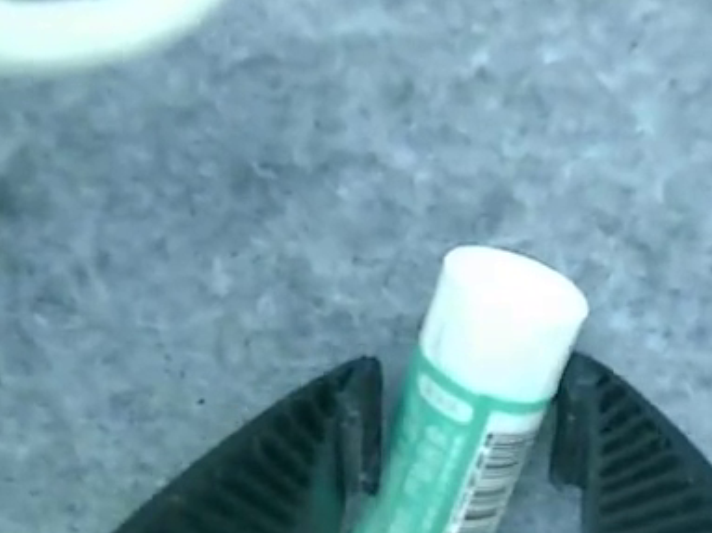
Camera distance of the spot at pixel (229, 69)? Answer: approx. 11.7 cm
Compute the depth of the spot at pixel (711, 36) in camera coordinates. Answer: approx. 10.2 cm
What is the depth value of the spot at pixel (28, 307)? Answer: approx. 13.6 cm
